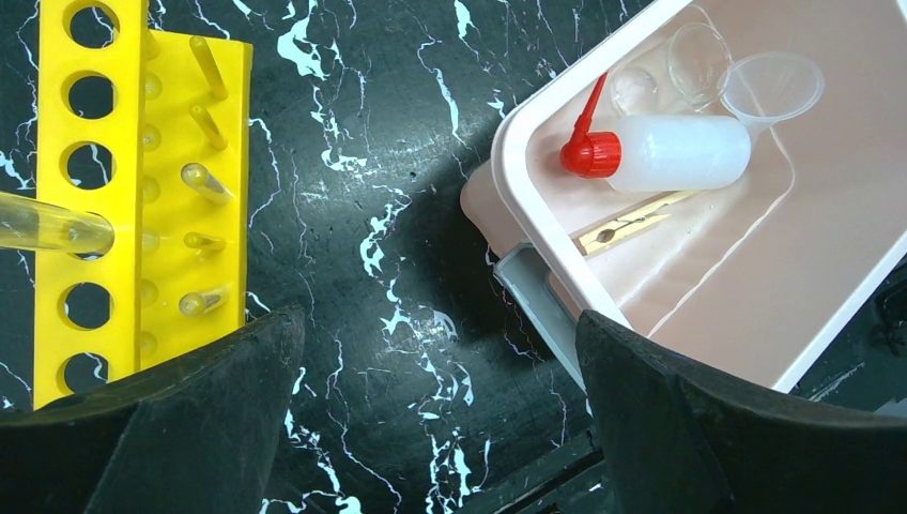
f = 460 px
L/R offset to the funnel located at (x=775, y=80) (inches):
10.0 right
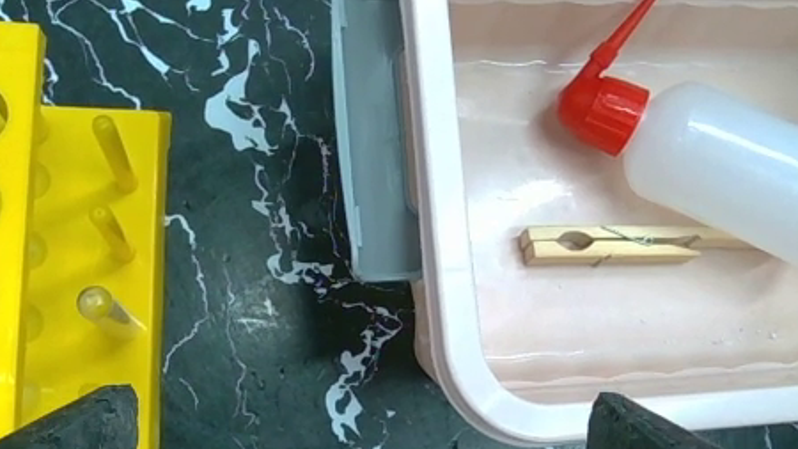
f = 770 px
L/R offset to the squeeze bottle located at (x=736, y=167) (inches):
6.7 right
